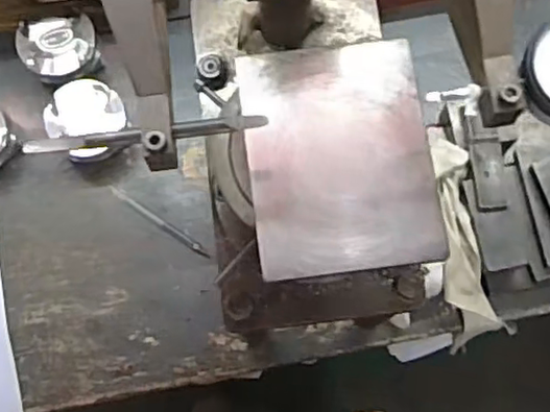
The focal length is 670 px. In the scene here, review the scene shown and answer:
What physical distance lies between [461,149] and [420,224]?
0.306 m

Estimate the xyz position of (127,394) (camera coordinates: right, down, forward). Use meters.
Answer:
(-0.148, 0.189, 0.661)

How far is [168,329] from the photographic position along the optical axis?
67.4cm

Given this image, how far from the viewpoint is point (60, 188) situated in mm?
705

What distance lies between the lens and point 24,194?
2.311 feet

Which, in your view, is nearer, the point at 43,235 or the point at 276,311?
the point at 276,311

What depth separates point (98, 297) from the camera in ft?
2.245

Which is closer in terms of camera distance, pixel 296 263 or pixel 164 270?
pixel 296 263

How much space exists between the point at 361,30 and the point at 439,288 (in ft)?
0.882

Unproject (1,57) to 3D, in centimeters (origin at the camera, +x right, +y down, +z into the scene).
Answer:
(-31.0, -16.7, 76.6)

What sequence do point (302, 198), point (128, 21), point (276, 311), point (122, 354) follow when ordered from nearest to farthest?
point (128, 21) → point (302, 198) → point (276, 311) → point (122, 354)

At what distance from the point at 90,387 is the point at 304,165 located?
0.405 meters

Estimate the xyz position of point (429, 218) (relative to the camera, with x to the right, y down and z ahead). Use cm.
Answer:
(8.4, 0.7, 36.3)

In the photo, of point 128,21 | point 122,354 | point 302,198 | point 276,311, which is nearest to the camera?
point 128,21

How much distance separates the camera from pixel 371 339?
676mm

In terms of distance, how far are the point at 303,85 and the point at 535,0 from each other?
48.9 cm

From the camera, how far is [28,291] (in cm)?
68.5

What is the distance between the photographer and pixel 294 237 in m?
0.363

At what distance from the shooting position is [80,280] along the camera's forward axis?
68.8 cm

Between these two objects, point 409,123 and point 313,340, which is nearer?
point 409,123

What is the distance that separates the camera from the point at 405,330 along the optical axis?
2.184 ft

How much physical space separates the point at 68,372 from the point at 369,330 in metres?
0.307

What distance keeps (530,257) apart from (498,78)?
371mm
